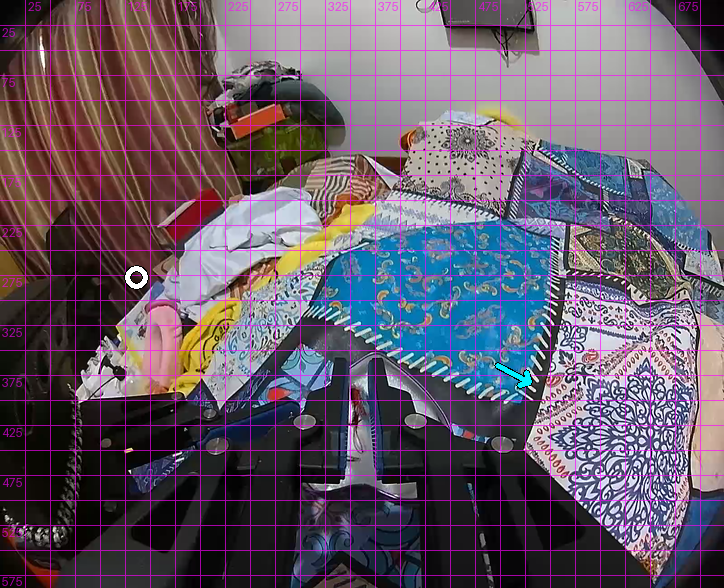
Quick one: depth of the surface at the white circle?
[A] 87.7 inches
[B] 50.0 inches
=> B
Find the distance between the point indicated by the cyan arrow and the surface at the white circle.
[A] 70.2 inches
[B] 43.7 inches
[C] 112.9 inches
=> A
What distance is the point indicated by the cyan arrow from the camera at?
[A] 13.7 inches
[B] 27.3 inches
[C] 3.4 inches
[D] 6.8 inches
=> D
